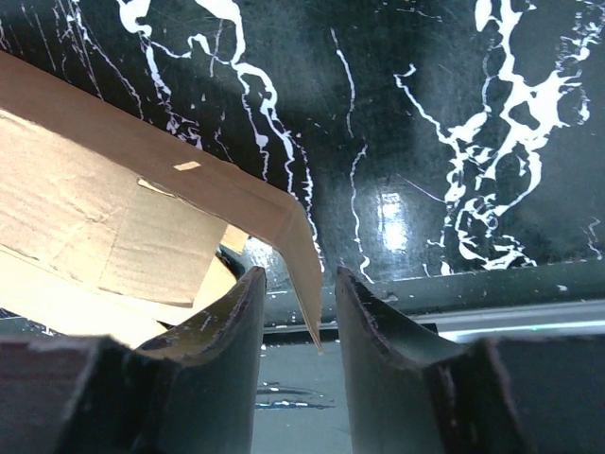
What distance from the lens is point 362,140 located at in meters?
0.204

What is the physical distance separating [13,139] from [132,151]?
0.040 m

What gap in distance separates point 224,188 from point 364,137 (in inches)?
3.34

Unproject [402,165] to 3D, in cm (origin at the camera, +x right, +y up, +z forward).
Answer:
(5.3, 3.6, 20.6)

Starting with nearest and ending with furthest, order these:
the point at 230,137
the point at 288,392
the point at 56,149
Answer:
the point at 56,149 < the point at 230,137 < the point at 288,392

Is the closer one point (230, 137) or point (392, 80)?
point (392, 80)

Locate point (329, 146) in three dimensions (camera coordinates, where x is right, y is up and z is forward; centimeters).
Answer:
(1.3, 4.7, 20.7)

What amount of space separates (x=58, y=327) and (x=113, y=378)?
0.312 meters

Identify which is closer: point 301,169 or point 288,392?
point 301,169

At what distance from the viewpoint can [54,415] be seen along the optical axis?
3.1 centimetres

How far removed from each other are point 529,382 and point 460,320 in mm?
237

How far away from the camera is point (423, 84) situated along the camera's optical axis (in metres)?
0.187

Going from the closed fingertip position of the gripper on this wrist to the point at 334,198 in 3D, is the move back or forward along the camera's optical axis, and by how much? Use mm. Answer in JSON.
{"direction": "forward", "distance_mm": 71}

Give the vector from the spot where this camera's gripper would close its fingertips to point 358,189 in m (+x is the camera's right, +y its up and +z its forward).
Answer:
(0.032, 0.043, 0.066)

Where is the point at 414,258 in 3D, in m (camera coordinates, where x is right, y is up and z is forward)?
(0.067, -0.017, 0.228)

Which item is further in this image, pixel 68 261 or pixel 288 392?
pixel 288 392

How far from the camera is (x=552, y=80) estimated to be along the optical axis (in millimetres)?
178

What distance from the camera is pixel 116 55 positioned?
0.204m

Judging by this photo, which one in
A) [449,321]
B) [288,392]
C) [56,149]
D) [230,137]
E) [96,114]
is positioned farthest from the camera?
[288,392]

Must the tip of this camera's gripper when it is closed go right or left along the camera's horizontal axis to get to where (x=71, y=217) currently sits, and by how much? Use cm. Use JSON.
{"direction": "left", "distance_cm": 8.6}

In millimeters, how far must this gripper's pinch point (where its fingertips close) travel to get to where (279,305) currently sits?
117

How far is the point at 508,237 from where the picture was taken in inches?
8.44

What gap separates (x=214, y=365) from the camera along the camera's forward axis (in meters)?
0.068

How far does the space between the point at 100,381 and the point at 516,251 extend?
23.1cm

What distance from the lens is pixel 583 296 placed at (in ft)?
0.761

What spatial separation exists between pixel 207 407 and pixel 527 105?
19.9cm

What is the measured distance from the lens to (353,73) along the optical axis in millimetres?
190
